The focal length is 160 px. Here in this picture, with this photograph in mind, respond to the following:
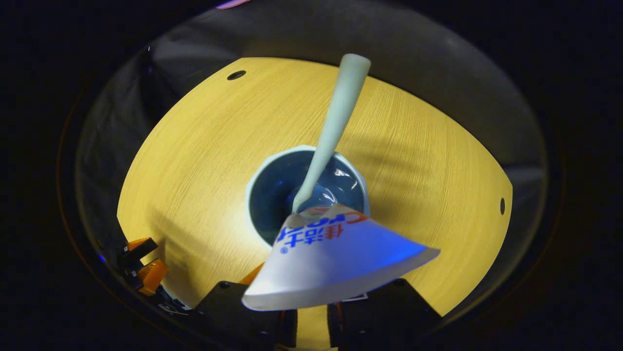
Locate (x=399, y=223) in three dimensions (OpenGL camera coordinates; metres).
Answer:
(0.120, -0.065, -0.182)

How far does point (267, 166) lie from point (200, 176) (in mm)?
176

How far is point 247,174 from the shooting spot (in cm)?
20.3

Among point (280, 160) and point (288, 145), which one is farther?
point (288, 145)

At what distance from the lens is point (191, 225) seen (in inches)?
7.08

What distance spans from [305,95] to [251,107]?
10.2 centimetres

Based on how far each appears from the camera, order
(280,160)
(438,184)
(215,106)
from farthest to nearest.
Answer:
(215,106), (438,184), (280,160)

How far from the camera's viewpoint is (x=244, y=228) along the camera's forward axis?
7.18 inches

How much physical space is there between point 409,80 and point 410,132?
159 mm

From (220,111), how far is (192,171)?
0.14 meters

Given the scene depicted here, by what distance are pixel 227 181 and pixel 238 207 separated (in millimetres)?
46

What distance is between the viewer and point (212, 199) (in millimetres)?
193

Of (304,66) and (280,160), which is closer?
(280,160)

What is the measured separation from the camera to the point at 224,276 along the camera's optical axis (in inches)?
6.26

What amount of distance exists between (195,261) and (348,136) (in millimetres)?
326

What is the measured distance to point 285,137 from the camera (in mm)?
220

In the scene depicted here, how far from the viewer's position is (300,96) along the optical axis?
9.70 inches

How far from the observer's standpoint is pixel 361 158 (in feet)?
0.69

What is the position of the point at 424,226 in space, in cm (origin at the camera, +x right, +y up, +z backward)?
(16.6, -7.7, -17.7)

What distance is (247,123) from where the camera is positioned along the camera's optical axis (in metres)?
0.23

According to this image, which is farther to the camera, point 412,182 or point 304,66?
point 304,66

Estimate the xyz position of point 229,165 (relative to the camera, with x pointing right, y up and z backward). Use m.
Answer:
(-0.120, 0.026, -0.208)

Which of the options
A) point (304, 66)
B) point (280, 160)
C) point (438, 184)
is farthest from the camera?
point (304, 66)
